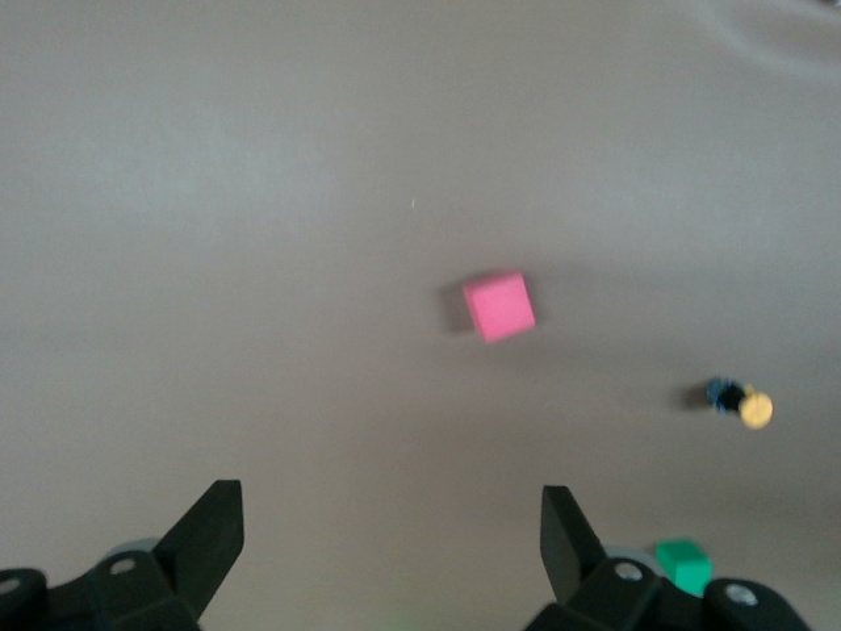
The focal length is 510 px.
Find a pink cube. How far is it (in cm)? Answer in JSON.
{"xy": [497, 299], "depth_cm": 56.3}
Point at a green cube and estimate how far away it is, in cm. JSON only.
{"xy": [685, 561], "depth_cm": 66.9}
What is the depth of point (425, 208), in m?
0.595
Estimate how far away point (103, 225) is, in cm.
56.6
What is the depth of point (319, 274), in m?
0.599
